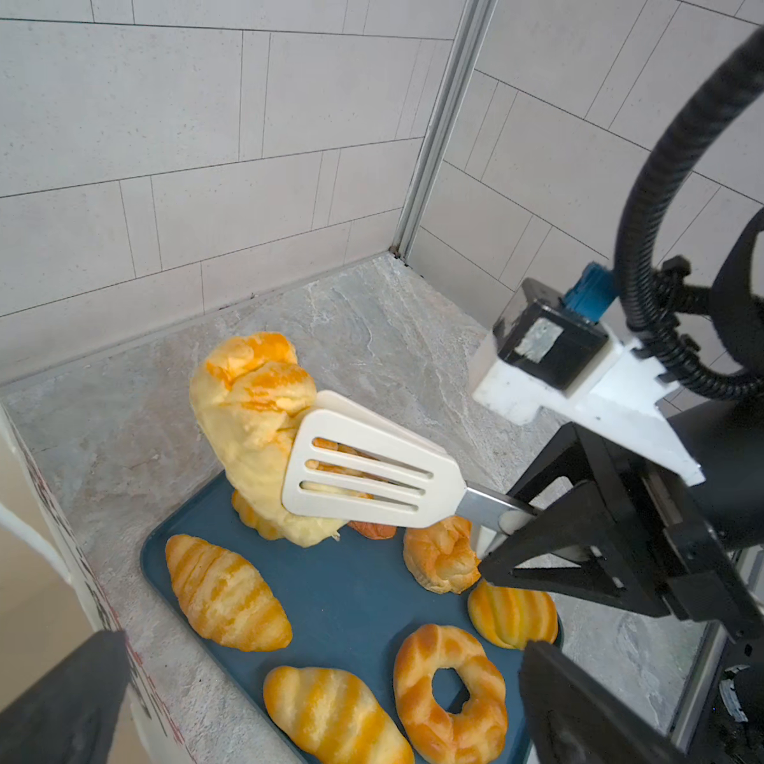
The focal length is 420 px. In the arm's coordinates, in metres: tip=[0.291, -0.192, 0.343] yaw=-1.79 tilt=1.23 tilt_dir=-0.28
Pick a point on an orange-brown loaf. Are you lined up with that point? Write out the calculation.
Orange-brown loaf: pixel (451, 738)
Where the gripper would land if it went straight down: below the image
Gap right in the image ≈ 0.166 m
Gap up in the image ≈ 0.030 m
Image right, in the arm's axes = (cos(yaw), sin(yaw)) = (cos(-1.79), sin(-1.79)) = (-0.217, -0.976)
Image up, in the arm's axes = (-sin(yaw), cos(yaw)) = (0.976, -0.217)
Move = gap right × image right + gap up × image up = 0.166 × (-0.217, -0.976) + 0.030 × (0.976, -0.217) = (-0.007, -0.169) m
Goal = tip + move = (0.291, -0.192) + (-0.007, -0.169) = (0.284, -0.361) m
Length of the move = √((-0.007)² + (-0.169)²) = 0.169 m
Lined up (within 0.02 m)? 0.169 ≥ 0.02, so no
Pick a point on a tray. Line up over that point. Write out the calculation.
Tray: pixel (344, 587)
Where the gripper would land if it went straight down: below the image
Gap right in the image ≈ 0.080 m
Gap up in the image ≈ 0.149 m
Image right, in the arm's axes = (cos(yaw), sin(yaw)) = (cos(-1.79), sin(-1.79)) = (-0.217, -0.976)
Image up, in the arm's axes = (-sin(yaw), cos(yaw)) = (0.976, -0.217)
Move = gap right × image right + gap up × image up = 0.080 × (-0.217, -0.976) + 0.149 × (0.976, -0.217) = (0.128, -0.110) m
Goal = tip + move = (0.291, -0.192) + (0.128, -0.110) = (0.419, -0.302) m
Length of the move = √(0.128² + (-0.110)²) = 0.169 m
Lined up to begin with (within 0.02 m)? 0.169 ≥ 0.02, so no
